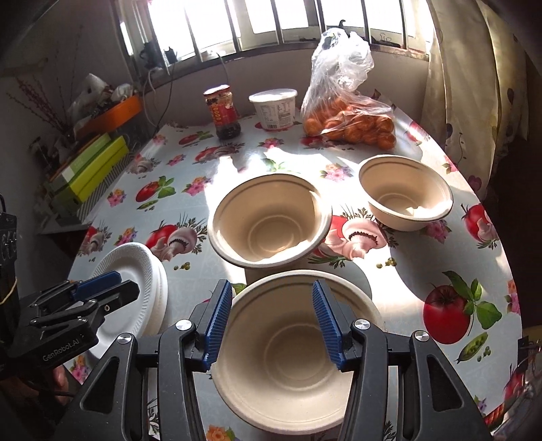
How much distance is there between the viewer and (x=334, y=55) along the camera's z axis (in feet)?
0.907

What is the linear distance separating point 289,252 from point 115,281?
0.196m

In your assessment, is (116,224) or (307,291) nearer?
(307,291)

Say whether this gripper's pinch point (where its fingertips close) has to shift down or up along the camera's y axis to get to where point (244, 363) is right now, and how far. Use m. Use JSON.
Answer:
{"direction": "down", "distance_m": 0.076}

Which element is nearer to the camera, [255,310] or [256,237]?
[255,310]

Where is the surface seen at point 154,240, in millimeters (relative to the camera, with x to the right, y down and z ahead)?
(-186, 16, 297)

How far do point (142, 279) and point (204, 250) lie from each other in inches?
3.70

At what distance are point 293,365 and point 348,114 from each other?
1.383 ft

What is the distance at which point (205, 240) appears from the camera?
0.276m

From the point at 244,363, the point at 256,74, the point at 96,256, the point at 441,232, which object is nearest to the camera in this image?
the point at 244,363

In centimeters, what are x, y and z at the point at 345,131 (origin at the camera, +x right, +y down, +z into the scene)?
(15.1, -20.1, 36.8)

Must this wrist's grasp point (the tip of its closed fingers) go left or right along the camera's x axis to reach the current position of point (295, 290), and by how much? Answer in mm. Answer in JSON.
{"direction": "right", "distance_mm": 20}

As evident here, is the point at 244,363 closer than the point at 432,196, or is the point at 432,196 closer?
the point at 244,363

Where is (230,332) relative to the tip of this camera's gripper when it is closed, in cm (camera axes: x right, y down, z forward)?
(-3.3, 4.7, 2.4)

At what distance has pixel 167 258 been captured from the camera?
26.8 cm

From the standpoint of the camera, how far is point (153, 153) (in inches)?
20.69

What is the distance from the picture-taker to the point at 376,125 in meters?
0.333

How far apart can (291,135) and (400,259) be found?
361 mm

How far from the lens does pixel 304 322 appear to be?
7.08 inches

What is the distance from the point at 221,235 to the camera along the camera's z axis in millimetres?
222

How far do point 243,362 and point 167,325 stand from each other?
0.357ft

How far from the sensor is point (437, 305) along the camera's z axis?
0.515 feet

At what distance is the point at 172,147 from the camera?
1.817ft

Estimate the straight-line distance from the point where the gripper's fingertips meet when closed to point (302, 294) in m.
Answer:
0.055

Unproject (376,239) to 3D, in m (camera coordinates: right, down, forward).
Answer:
(0.128, 0.011, 0.228)

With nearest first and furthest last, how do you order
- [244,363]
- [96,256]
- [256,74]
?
[244,363]
[96,256]
[256,74]

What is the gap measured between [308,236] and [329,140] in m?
0.271
